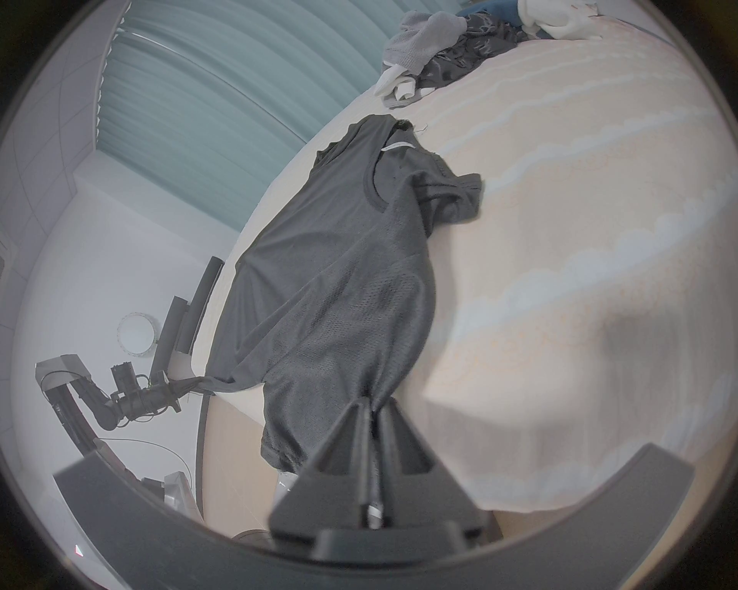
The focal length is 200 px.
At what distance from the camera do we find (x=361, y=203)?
0.192 meters

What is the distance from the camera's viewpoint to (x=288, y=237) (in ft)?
0.967

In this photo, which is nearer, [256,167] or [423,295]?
[423,295]

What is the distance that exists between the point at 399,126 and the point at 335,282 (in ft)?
0.735

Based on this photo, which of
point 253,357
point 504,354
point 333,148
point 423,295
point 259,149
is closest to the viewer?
point 504,354

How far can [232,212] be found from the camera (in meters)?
2.057

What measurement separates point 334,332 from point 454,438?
0.289ft

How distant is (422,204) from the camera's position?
117 millimetres

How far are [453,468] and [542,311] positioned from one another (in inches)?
2.95

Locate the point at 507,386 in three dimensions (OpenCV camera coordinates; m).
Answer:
(0.054, 0.036, 0.064)

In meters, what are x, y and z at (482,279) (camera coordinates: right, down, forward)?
(0.055, -0.008, 0.088)

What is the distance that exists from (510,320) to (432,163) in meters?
0.134

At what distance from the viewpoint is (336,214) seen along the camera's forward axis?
0.214m

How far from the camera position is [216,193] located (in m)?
1.761

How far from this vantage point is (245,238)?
813 mm

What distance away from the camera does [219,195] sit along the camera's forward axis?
1801 mm

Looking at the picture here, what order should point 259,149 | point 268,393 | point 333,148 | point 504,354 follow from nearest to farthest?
1. point 504,354
2. point 268,393
3. point 333,148
4. point 259,149

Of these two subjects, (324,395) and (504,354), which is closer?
(504,354)

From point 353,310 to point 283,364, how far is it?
86 mm

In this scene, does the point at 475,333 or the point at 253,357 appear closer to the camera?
the point at 475,333

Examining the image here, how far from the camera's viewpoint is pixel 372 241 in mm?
122

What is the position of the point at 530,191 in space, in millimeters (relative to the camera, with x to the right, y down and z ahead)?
(89, -57, 83)

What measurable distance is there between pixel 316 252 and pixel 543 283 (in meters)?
0.198
